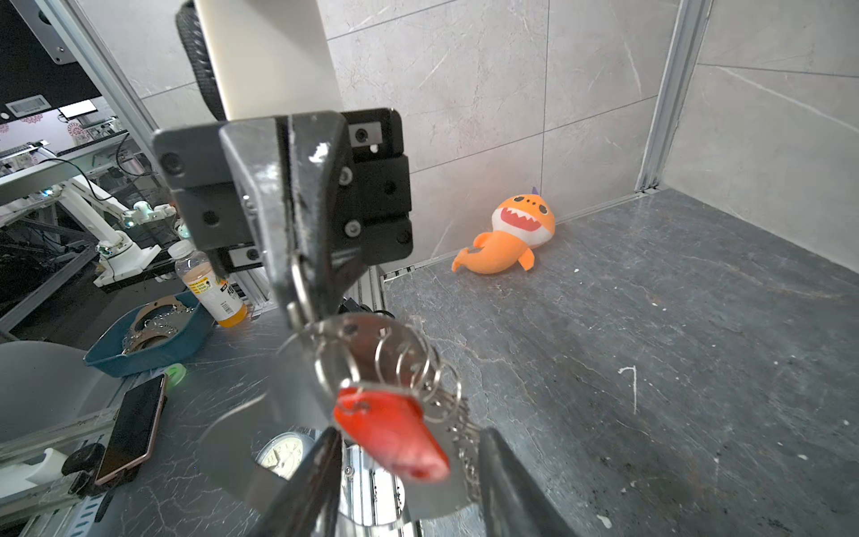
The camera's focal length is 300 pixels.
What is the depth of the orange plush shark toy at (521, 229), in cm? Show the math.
Actual span ≈ 18.5 cm
Opposite edges: (484, 273), (545, 202)
Span in pixels = √((545 - 484)² + (273 - 202)²) = 94 px
Distance = focal length × actual span / span in pixels = 300 × 18.5 / 94 = 59.0 cm
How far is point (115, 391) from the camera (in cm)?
62.5
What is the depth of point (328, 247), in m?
0.08
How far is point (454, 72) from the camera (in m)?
0.57
